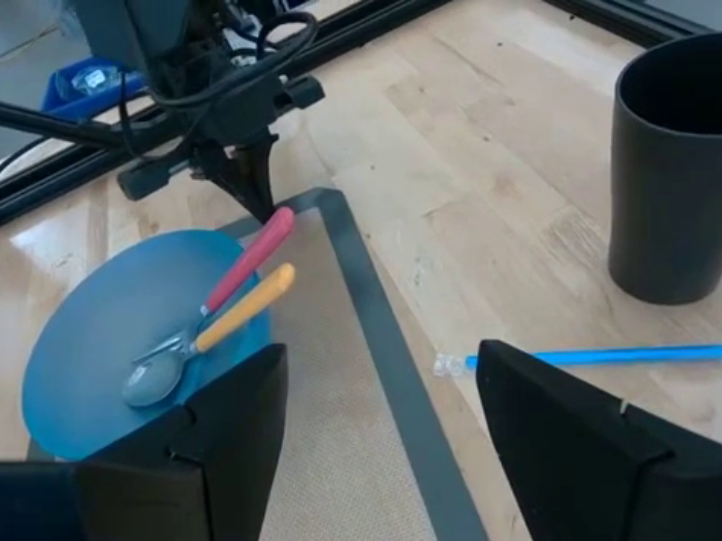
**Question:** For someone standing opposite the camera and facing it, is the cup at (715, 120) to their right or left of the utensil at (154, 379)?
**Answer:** left

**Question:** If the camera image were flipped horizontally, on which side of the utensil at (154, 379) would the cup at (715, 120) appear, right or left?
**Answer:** left

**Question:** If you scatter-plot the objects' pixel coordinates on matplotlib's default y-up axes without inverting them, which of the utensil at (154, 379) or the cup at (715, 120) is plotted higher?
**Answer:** the utensil

